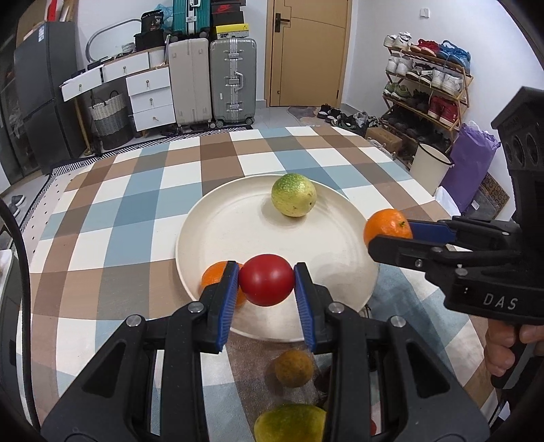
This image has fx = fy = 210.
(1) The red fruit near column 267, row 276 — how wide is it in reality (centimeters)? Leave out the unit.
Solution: 3.1
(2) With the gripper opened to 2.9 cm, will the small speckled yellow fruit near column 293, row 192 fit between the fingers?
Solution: Nope.
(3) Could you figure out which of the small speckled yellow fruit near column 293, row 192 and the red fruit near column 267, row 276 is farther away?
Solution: small speckled yellow fruit
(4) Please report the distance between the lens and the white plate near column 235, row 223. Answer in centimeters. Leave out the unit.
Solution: 28.1
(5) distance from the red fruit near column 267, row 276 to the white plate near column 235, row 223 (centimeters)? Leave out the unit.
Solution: 17.7
